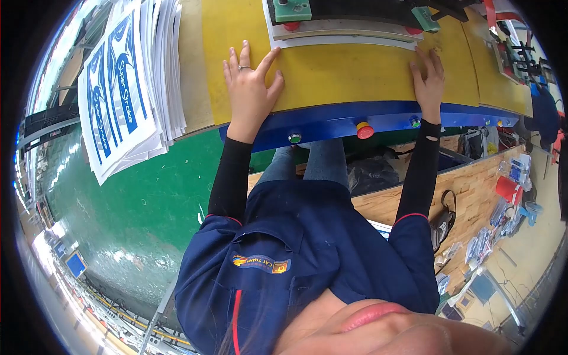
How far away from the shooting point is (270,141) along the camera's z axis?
0.407 metres

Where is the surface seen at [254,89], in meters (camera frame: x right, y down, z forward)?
(-0.065, -0.144, 0.258)

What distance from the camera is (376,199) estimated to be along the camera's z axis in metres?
0.693

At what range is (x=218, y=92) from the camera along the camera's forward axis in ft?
0.957

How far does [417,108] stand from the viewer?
31.5cm

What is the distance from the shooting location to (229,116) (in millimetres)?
309

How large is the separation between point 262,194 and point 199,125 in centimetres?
27.3

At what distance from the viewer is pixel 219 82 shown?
283 millimetres

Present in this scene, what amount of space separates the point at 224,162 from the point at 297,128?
16.4cm

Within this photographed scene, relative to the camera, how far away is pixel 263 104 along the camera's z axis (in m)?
0.276

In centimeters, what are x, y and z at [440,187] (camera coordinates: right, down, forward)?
(70.2, 3.7, 67.4)

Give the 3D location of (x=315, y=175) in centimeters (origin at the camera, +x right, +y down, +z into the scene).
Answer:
(7.1, -1.6, 62.3)

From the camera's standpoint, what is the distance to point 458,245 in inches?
33.94

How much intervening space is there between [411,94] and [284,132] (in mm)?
294

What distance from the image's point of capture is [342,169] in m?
0.637

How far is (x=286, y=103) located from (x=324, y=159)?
359 millimetres

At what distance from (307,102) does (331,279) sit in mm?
287
